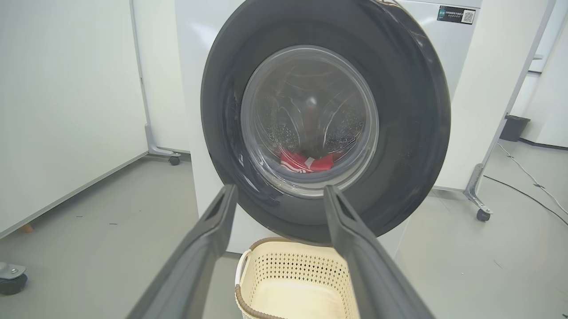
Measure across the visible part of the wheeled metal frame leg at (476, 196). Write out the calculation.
Real size ≈ 23.6 cm
Opposite edges: (472, 173), (481, 220)
Size in the image = √((481 - 472)² + (220 - 173)²) = 48 px
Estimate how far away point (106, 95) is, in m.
0.947
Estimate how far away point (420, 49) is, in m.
0.266
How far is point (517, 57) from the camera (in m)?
0.801
